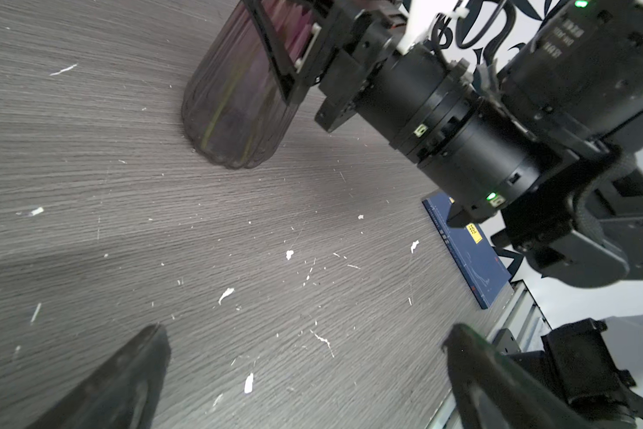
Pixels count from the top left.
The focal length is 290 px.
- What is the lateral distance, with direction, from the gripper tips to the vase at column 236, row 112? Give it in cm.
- Around 5.4cm left.
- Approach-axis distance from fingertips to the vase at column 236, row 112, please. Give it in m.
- It's 0.187m.
